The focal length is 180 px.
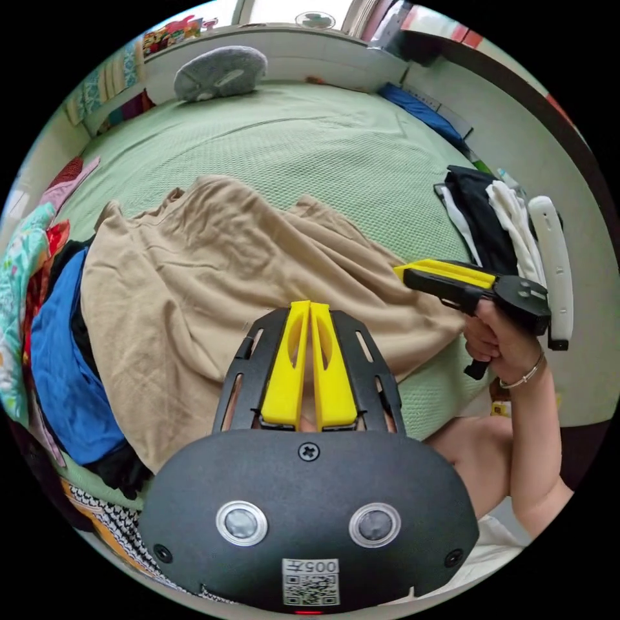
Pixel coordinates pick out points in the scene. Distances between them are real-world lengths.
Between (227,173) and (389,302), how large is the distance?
320mm

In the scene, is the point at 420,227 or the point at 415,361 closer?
the point at 415,361

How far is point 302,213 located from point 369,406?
0.778 feet

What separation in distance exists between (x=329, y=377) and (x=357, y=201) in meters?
0.277

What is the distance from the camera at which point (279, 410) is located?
0.064 meters

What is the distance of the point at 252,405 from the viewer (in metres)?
0.064

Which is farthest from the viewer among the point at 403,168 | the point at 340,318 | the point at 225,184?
the point at 403,168

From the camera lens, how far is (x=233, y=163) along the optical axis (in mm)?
229

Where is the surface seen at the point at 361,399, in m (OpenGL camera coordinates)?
(0.020, -0.035, -0.068)

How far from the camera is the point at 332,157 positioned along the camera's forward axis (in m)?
0.261

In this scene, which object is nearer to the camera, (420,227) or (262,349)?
(262,349)

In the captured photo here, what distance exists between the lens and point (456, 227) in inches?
10.92

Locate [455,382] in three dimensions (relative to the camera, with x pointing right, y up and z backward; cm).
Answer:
(22.3, -10.6, -21.9)

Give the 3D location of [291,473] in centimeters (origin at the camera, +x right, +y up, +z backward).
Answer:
(-0.6, -4.7, -4.1)

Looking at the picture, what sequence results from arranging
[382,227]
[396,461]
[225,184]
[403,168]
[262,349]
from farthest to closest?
[403,168] → [382,227] → [225,184] → [262,349] → [396,461]

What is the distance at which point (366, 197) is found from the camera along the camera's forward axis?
0.839 ft

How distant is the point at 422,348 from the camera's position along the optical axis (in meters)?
0.203

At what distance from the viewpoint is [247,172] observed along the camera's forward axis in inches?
8.94

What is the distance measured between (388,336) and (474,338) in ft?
0.372

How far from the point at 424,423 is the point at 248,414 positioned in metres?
0.263

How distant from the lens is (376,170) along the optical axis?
0.285m

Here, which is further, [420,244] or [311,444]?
[420,244]

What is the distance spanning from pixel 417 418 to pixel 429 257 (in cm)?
23.9
